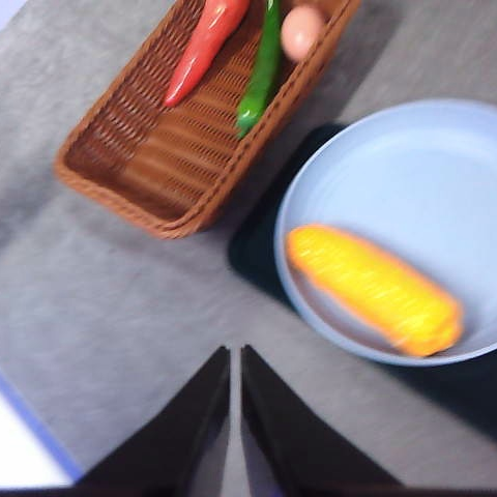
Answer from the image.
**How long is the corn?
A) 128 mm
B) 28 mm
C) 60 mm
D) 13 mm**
A

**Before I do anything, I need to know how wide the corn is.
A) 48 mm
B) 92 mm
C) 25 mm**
A

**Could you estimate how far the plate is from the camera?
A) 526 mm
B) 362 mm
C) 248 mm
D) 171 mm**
B

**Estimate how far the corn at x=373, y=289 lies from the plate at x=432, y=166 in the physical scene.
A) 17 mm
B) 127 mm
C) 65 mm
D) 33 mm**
B

